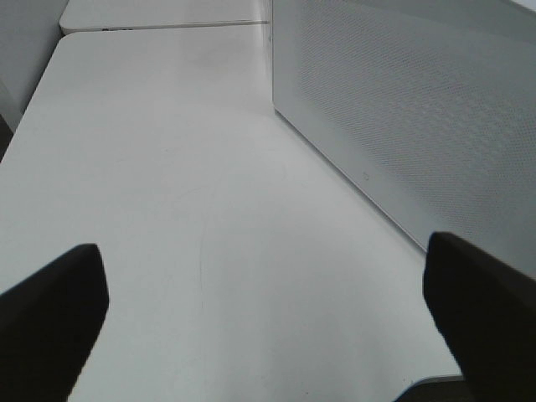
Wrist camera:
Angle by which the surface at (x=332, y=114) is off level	90°
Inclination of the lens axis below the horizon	53°
